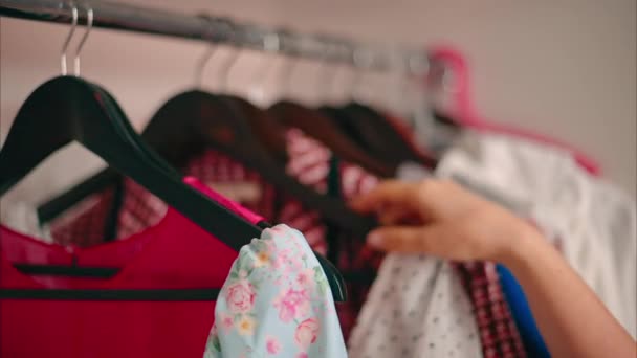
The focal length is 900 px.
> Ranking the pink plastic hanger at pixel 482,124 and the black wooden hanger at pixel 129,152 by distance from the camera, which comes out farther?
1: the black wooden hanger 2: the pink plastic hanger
2: the pink plastic hanger
